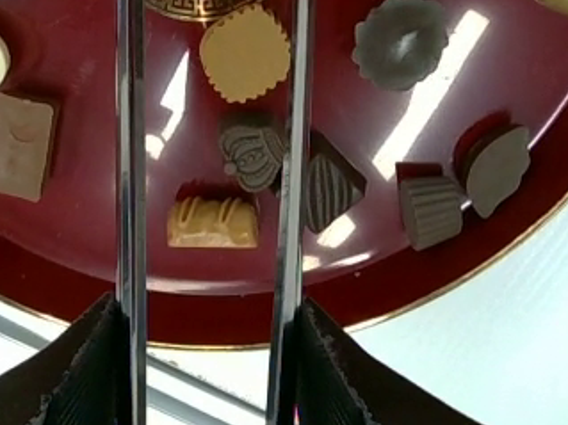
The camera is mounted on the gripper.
### Estimate depth: pixel <260, 118>.
23.9 cm

### Estimate depth: pixel <543, 368>.
29.5 cm

### Estimate depth: pixel <323, 390>.
10.1 cm

### Estimate depth: pixel <271, 210>.
25.6 cm

